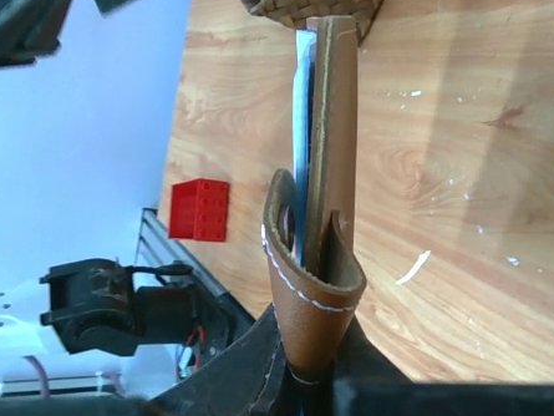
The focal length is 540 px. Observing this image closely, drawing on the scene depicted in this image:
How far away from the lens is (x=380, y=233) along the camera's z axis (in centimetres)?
33.8

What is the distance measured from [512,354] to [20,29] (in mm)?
289

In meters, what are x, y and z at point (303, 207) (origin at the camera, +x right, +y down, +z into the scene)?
(0.005, 0.000, 0.100)

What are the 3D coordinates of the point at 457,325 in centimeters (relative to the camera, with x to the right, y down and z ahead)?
(9.6, 6.2, 27.1)

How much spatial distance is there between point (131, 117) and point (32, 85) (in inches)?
5.16

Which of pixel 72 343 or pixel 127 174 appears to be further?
pixel 127 174

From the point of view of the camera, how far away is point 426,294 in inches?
11.58

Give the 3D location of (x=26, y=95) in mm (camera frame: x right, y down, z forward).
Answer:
(-331, -149, 760)

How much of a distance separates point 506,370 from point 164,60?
69.8cm

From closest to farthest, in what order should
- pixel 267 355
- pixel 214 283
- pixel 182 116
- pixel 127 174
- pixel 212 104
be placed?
pixel 267 355
pixel 214 283
pixel 212 104
pixel 182 116
pixel 127 174

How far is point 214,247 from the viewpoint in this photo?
0.590 metres

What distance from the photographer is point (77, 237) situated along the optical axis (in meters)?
0.838

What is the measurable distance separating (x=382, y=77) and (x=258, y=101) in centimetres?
19.6

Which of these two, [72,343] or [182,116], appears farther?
[182,116]

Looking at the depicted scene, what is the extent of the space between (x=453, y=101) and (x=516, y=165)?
0.060m

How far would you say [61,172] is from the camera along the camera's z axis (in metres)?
0.805

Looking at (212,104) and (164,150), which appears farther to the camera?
(164,150)

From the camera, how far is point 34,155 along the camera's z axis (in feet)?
2.571

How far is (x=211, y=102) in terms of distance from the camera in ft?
2.132

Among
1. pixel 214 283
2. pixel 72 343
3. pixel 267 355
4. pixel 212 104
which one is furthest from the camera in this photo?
pixel 212 104

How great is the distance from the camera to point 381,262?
1.097ft

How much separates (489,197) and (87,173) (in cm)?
67.7

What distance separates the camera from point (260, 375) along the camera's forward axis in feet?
0.284
